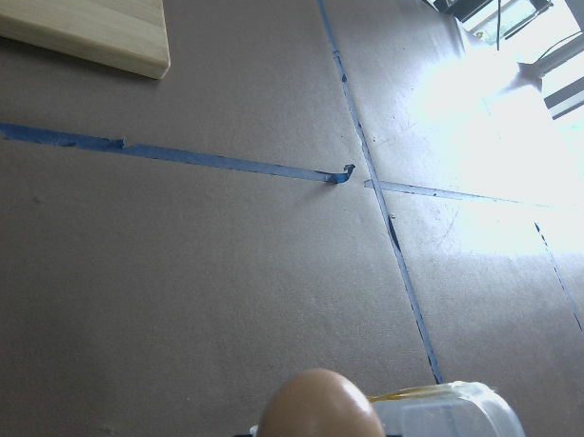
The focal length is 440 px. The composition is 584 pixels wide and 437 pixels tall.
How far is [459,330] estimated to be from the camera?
455 mm

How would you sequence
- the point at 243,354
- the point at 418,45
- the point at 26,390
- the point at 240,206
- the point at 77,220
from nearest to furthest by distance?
1. the point at 26,390
2. the point at 77,220
3. the point at 243,354
4. the point at 240,206
5. the point at 418,45

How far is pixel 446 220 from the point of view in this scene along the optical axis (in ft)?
1.755

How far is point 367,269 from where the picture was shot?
0.400 metres

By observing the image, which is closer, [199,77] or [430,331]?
[199,77]

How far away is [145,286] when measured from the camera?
0.856 ft

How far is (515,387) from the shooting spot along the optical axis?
482 mm

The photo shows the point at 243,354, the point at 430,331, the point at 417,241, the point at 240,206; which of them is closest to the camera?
the point at 243,354

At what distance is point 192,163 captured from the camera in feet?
1.052

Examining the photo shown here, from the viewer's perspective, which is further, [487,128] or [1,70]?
[487,128]

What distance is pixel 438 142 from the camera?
24.08 inches

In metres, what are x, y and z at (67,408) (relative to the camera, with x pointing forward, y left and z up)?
(0.211, 0.108, -0.092)

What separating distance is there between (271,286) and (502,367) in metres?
0.311

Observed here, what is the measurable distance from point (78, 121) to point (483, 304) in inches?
17.82

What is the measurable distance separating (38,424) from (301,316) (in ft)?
0.588

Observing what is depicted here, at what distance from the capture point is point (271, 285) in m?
0.322

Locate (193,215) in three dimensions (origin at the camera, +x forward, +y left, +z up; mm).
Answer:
(303, 67, 2)

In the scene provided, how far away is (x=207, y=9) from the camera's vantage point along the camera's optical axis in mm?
403

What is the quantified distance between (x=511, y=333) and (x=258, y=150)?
0.379 m

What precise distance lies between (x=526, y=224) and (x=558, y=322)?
0.157 m

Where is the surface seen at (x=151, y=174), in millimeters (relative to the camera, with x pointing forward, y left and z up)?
(294, 94, 29)

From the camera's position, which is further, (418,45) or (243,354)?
(418,45)

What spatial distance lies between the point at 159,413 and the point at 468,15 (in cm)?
91.3
